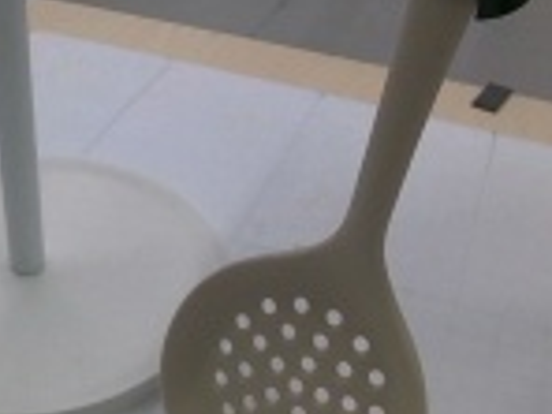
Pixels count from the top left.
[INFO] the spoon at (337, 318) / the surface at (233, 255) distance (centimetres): 19
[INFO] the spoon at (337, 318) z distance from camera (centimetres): 28
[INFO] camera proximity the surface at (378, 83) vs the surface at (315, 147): surface at (315, 147)
